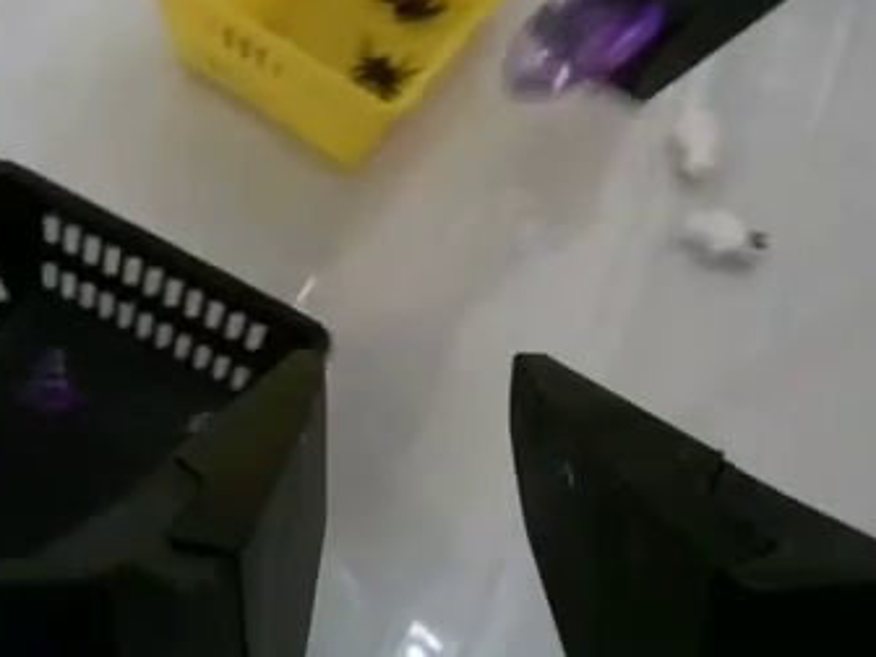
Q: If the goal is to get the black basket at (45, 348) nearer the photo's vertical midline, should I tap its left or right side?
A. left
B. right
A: A. left
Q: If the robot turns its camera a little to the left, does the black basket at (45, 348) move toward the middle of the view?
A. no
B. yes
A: B. yes
